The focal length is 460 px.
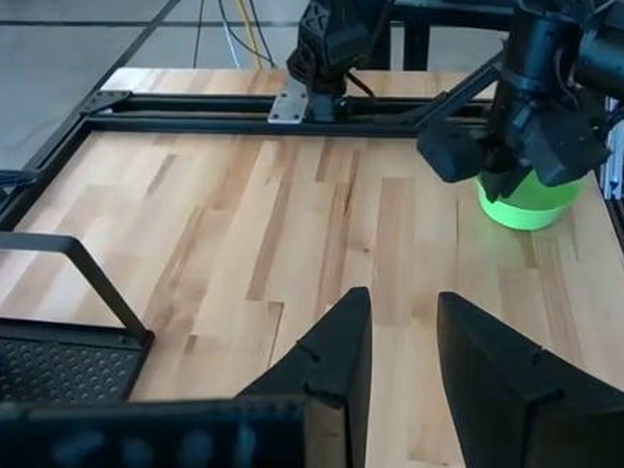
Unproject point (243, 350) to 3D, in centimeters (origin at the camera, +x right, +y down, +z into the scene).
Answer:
(-6.4, 11.2, 44.9)

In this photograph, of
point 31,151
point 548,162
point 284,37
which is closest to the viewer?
point 548,162

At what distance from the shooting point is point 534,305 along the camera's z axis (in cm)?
43.5

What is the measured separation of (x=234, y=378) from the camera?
43.2 cm

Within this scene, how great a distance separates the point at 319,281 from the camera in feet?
1.606

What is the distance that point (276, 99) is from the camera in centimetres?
68.8

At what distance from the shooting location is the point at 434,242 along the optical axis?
50.3cm

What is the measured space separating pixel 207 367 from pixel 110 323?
121 millimetres

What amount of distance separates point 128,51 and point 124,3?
0.778 meters

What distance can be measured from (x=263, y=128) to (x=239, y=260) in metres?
0.232

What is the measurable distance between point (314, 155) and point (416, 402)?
361mm

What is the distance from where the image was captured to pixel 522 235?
1.622 ft

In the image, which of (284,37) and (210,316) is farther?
(284,37)

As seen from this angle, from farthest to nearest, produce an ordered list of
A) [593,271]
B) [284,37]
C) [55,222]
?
[284,37] > [55,222] > [593,271]

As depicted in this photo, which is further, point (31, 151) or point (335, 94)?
point (31, 151)

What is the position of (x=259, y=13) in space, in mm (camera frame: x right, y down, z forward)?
(-324, -1390, 2899)

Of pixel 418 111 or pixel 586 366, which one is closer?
pixel 586 366

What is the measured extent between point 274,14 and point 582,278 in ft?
9.341

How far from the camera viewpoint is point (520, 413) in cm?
5.8

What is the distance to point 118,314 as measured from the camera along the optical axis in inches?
16.53

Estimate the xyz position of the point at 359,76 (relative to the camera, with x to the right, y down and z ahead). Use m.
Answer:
(0.080, -0.263, 0.753)

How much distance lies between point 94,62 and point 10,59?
1.726 ft

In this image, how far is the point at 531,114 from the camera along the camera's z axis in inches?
14.06
